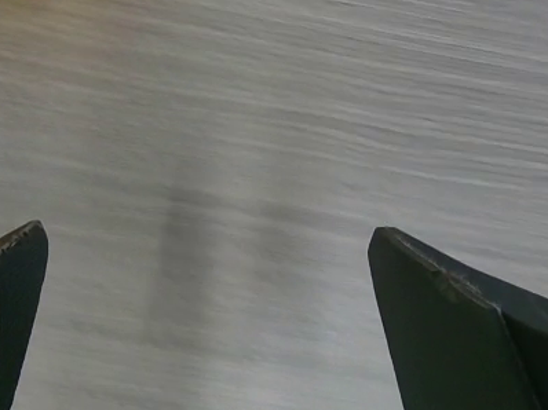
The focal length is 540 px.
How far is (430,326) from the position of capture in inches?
4.62

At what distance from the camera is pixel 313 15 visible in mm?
263

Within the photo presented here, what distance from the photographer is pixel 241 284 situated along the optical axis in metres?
0.25

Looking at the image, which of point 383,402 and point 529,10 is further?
point 529,10

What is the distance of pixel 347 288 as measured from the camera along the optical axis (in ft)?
0.84

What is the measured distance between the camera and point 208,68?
0.25 meters

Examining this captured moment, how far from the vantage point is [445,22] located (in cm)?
27.3

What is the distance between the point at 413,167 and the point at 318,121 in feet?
0.17

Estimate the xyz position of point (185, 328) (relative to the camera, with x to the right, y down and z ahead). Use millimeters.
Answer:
(-40, 55, 243)

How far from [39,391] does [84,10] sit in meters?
0.18

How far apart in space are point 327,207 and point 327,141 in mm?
31

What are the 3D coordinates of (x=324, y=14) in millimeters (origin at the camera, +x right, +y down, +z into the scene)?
(24, -94, 264)

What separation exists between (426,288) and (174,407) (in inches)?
6.30

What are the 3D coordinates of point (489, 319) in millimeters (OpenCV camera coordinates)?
(35, 19, 93)

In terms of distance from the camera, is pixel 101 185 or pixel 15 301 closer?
pixel 15 301

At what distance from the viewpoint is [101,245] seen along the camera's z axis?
0.786ft

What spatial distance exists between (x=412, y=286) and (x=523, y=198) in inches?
6.74

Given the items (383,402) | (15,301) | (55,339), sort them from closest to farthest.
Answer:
(15,301)
(55,339)
(383,402)

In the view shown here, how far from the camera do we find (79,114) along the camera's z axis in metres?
0.24

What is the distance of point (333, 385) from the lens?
0.823ft

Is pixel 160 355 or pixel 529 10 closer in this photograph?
pixel 160 355

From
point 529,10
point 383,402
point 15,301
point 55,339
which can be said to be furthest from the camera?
point 529,10

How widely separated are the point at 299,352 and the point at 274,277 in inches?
1.40
